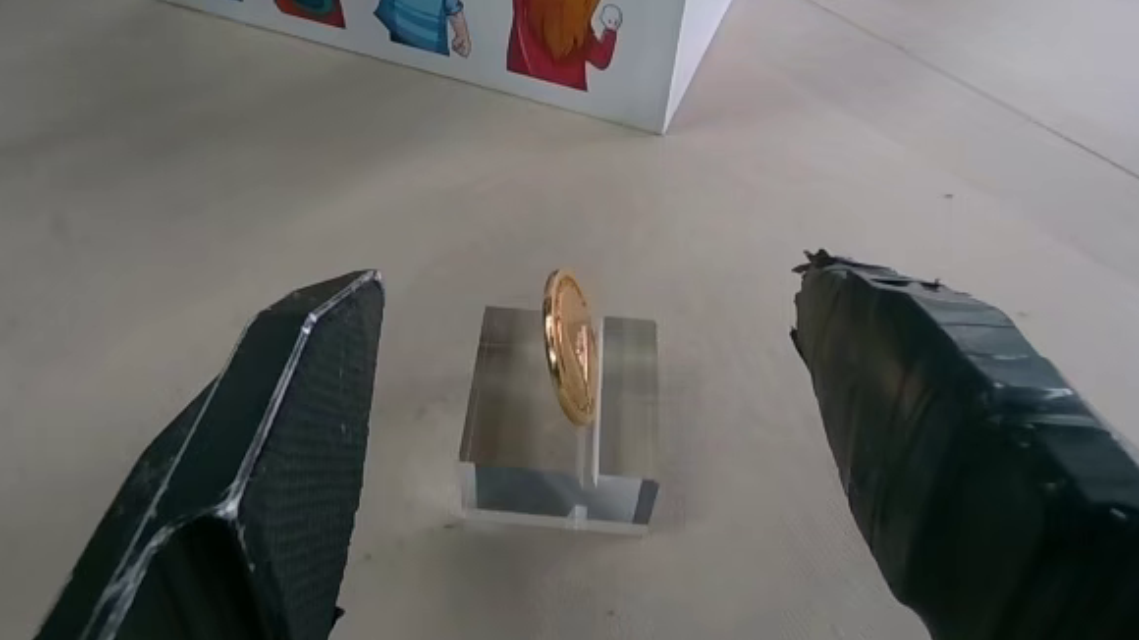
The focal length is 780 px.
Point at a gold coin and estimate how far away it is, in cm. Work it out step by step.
Location: (570, 328)
Endpoints: (563, 270), (580, 425)
Size in pixels = √((580 − 563)² + (425 − 270)²) = 156 px
Real size ≈ 2.3 cm
Distance = focal length × real size ÷ size in pixels = 780 × 2.3 ÷ 156 = 11.5 cm
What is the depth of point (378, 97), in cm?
20.5
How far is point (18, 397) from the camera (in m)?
0.139
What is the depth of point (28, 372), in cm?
14.3
